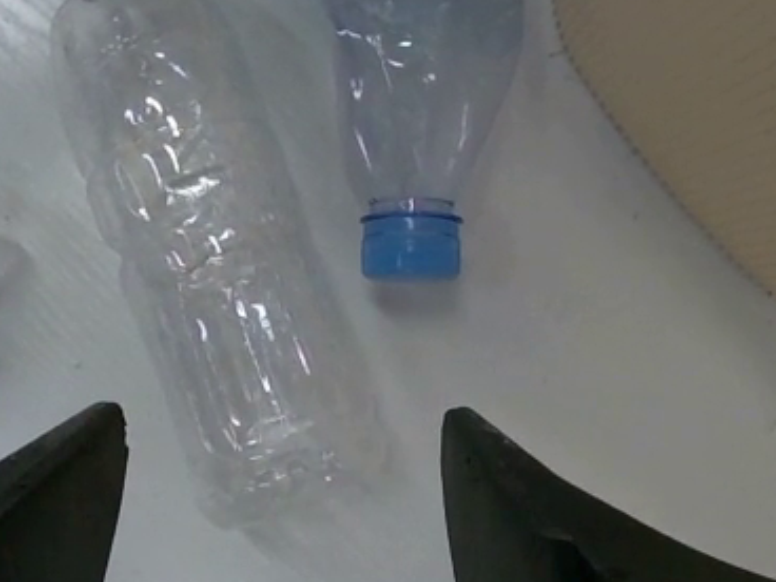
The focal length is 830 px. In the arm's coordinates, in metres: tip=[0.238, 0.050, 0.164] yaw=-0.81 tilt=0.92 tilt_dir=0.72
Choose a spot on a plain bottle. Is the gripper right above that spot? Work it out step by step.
Plain bottle: pixel (211, 304)
Where the gripper would land: (280, 390)
Offset right in the image ≈ -0.023 m
Offset up in the image ≈ 0.031 m
Image right, in the arm's axes = (cos(yaw), sin(yaw)) = (cos(-0.81), sin(-0.81)) = (0.689, -0.724)
Image up, in the arm's axes = (-sin(yaw), cos(yaw)) = (0.724, 0.689)
Move = offset right × image right + offset up × image up = -0.023 × (0.689, -0.724) + 0.031 × (0.724, 0.689) = (0.007, 0.038) m
New position = tip + move = (0.238, 0.050) + (0.007, 0.038) = (0.245, 0.088) m
Length of the move = √(0.007² + 0.038²) = 0.039 m
Lined up (within 0.02 m)? 0.039 ≥ 0.02, so no
